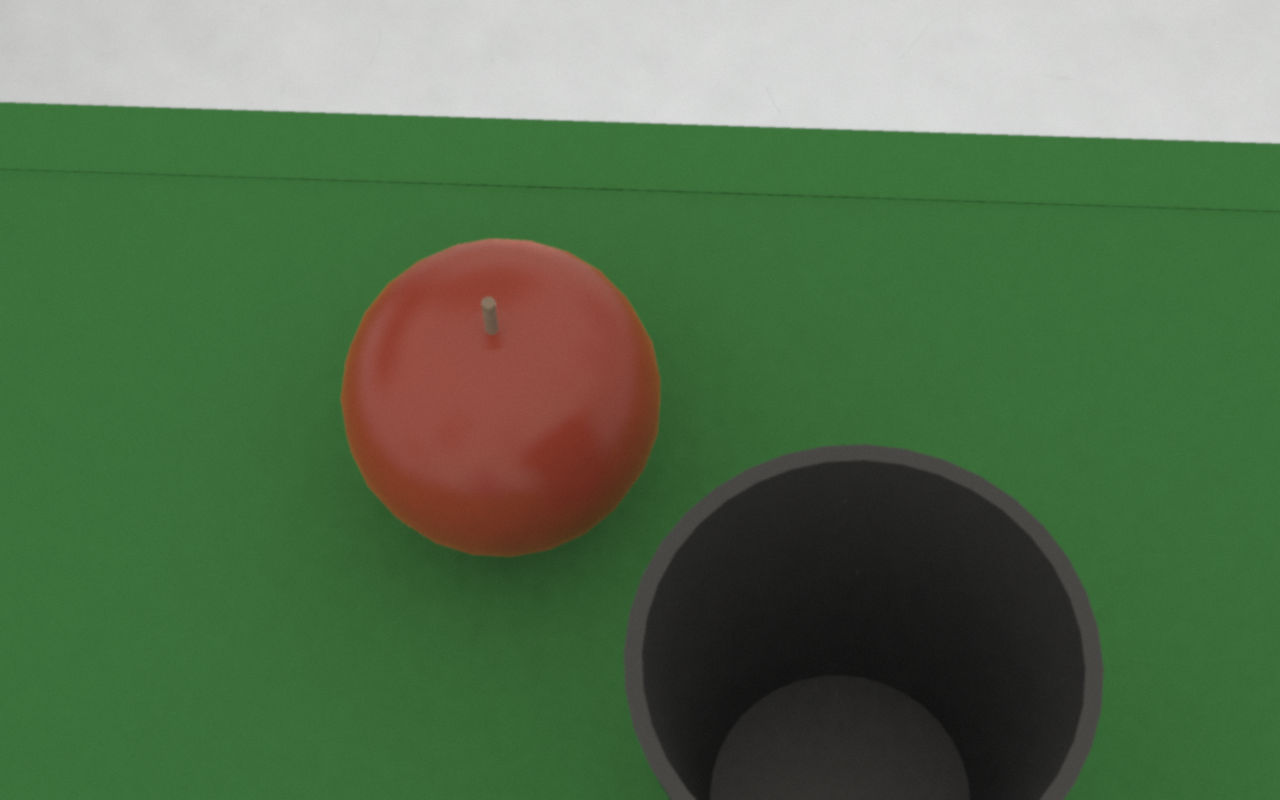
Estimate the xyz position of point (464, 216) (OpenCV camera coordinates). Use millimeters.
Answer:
(-37, -39, 561)

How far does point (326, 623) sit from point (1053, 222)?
17.5 centimetres

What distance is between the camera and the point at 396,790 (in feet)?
1.656

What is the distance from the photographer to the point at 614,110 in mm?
1977

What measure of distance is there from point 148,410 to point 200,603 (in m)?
0.045

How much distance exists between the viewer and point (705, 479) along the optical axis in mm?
533

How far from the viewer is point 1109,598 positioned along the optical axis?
20.46 inches

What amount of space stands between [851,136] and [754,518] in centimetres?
13.9

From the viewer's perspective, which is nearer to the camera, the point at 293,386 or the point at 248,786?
the point at 248,786

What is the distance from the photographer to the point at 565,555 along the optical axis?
0.526 metres

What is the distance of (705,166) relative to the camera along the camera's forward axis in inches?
22.23

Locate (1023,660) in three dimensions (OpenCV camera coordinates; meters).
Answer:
(0.067, 0.046, 0.462)

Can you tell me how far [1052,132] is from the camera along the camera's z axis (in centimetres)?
196.2

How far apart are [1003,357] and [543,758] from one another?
127 mm

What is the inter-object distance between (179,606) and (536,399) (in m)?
0.093

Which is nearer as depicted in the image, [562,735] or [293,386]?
[562,735]

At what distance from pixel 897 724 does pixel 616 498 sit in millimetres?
69

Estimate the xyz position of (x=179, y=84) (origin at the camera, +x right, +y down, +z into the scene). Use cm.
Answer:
(-34.9, -23.9, 199.4)

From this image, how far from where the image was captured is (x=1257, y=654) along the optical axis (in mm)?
514

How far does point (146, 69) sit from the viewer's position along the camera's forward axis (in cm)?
200.0
